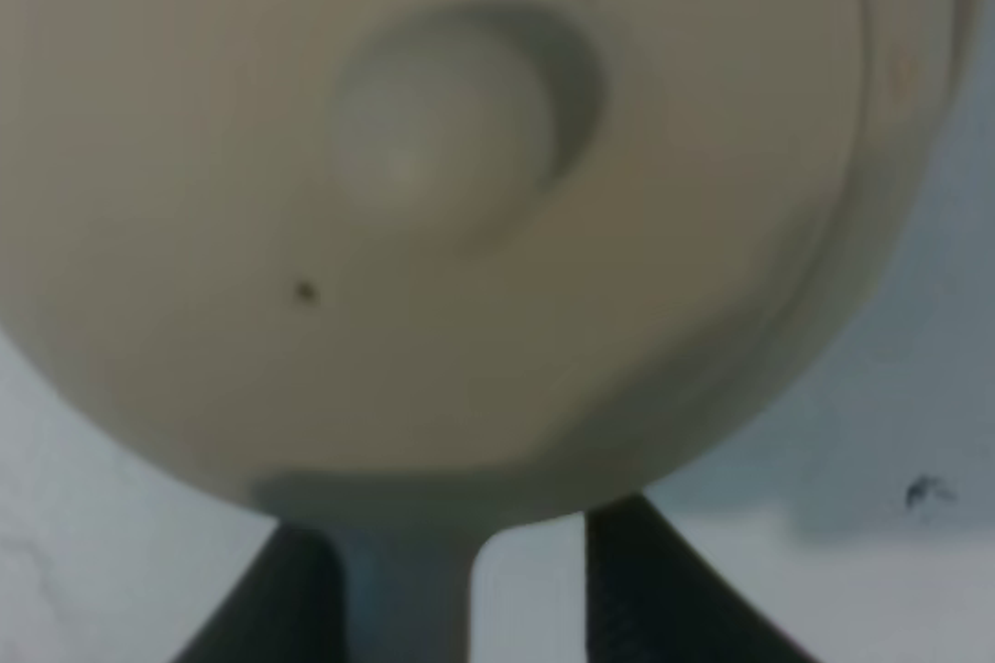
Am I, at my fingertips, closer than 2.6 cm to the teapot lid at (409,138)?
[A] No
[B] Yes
A
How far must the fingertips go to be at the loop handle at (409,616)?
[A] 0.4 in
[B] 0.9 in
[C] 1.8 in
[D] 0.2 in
B
